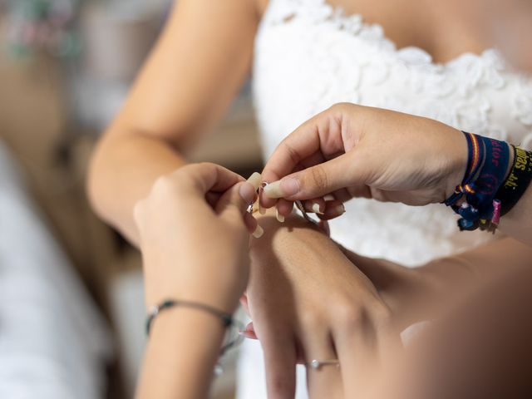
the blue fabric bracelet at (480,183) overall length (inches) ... 2.3
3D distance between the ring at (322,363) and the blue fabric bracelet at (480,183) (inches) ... 5.9
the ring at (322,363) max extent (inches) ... 0.8
